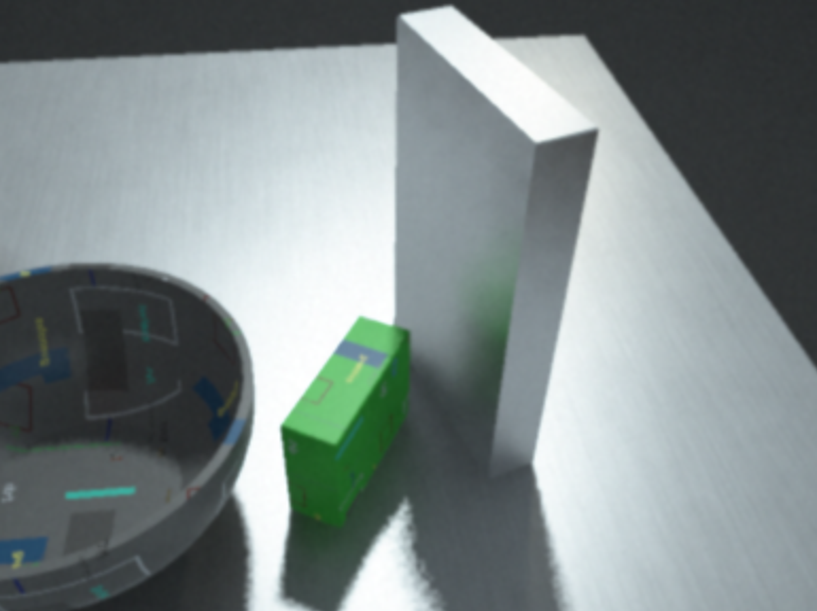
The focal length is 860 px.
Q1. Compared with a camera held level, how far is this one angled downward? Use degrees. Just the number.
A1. 42

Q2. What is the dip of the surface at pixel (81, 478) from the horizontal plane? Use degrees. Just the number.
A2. 0

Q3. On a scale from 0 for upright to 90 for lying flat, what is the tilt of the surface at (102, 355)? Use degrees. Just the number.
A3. 35

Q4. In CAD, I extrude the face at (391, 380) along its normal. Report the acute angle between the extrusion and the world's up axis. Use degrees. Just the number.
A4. 89

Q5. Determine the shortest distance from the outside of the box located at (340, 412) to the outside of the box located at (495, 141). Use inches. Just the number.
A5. 0.7

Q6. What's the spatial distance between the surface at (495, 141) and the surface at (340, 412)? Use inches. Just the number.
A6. 5.6

